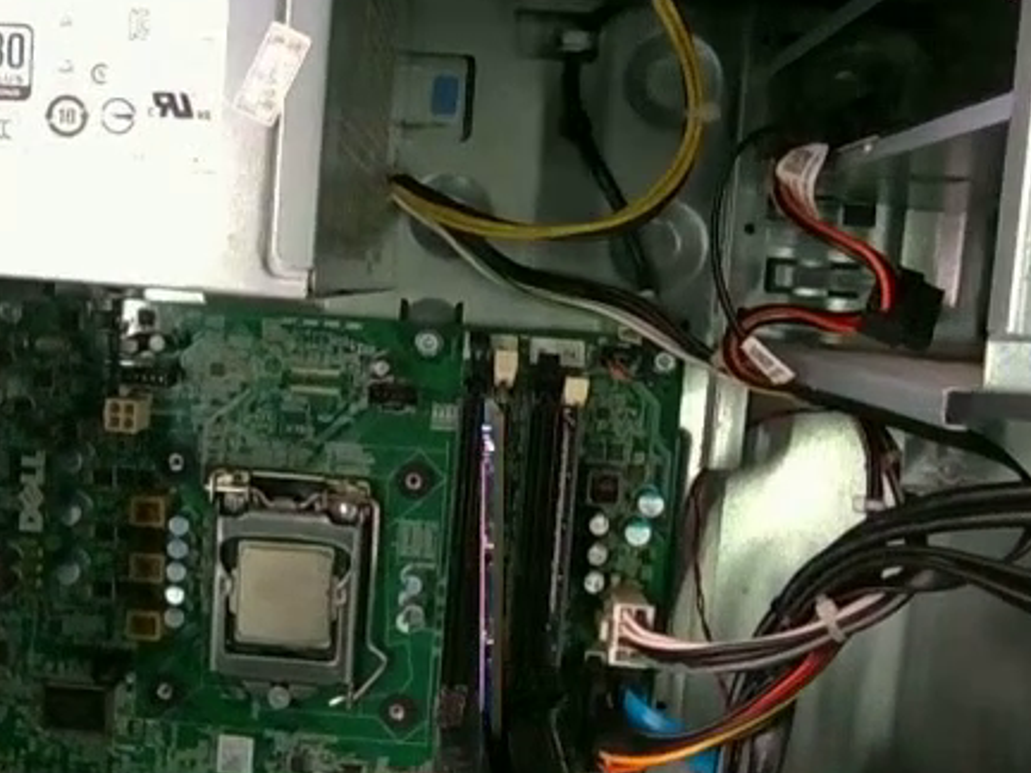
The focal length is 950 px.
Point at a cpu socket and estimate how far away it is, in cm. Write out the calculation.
Location: (297, 537)
Edge pixels: (280, 682), (297, 475)
Span in pixels = √((297 - 280)² + (682 - 475)²) = 208 px
Real span ≈ 6.6 cm
Depth = focal length × real span / span in pixels = 950 × 6.6 / 208 = 30.1 cm
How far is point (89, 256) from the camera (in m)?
0.152
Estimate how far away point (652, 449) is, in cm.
29.3
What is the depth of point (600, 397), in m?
0.292
